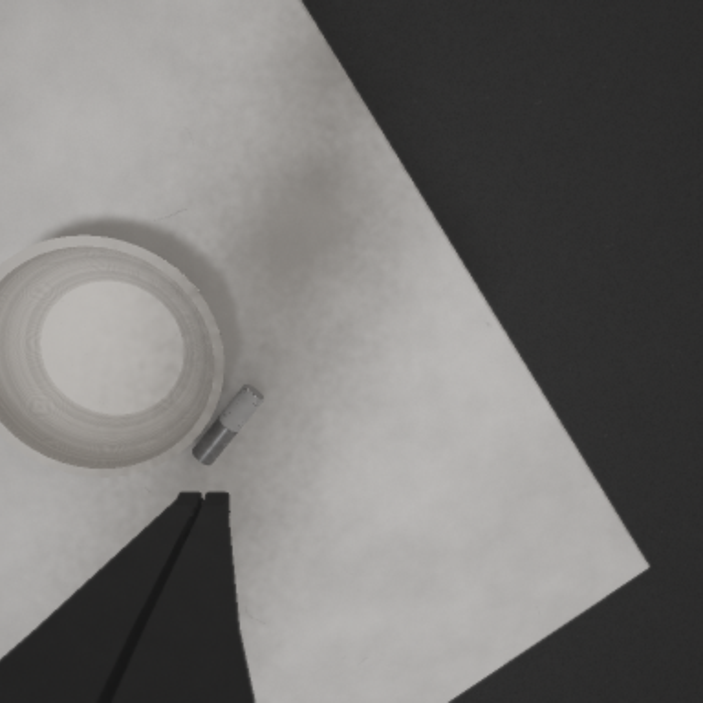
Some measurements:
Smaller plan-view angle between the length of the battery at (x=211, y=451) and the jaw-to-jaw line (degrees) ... 52
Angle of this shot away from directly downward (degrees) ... 18
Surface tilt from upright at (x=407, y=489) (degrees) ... 90
